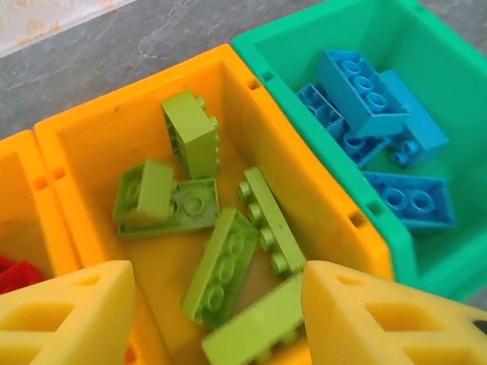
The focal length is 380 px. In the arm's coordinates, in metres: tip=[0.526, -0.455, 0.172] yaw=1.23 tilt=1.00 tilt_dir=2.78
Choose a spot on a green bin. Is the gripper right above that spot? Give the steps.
Green bin: at (333, 12)
Where the gripper would land: (214, 327)
Offset right in the picture ~ 0.076 m
Offset up in the picture ~ 0.171 m
Picture right, in the arm's axes = (cos(yaw), sin(yaw)) = (cos(1.23), sin(1.23)) = (0.334, 0.942)
Picture up, in the arm's axes = (-sin(yaw), cos(yaw)) = (-0.942, 0.334)
Move = offset right * picture right + offset up * picture up = 0.076 * (0.334, 0.942) + 0.171 * (-0.942, 0.334) = (-0.136, 0.129) m
Target = tip + move = (0.526, -0.455) + (-0.136, 0.129) = (0.390, -0.326) m
Distance to move = sqrt((-0.136)**2 + 0.129**2) = 0.187 m
Lined up (within 0.02 m)? 0.187 >= 0.02, so no
